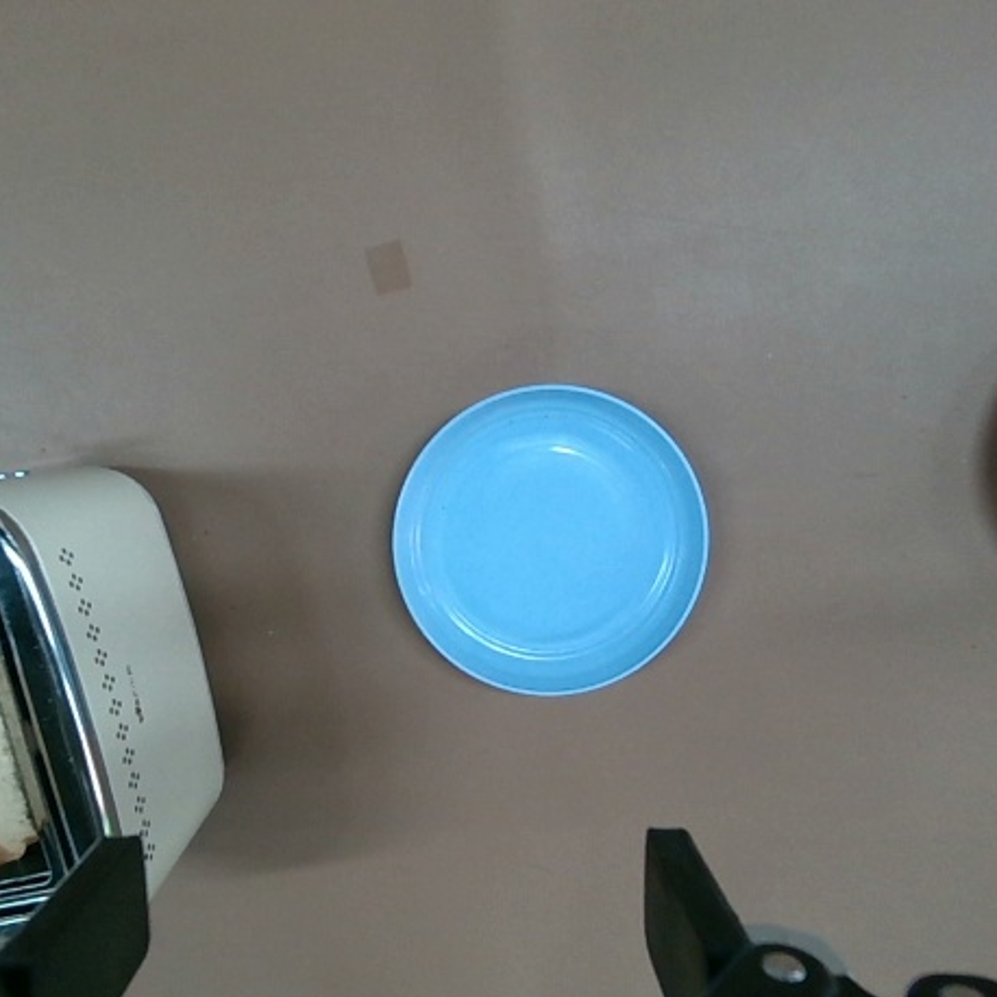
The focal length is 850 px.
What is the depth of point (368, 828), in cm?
58.7
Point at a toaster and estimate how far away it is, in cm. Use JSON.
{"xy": [40, 567], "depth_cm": 39.0}
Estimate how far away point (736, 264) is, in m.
0.530
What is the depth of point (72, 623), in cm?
40.5
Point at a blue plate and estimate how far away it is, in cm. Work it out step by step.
Location: (551, 527)
Opposite edges: (392, 539), (708, 539)
Size in the image = 708 − 392 = 316 px
Real size ≈ 20.1 cm
Depth = focal length × real size ÷ size in the image = 850 × 20.1 ÷ 316 = 54.1 cm
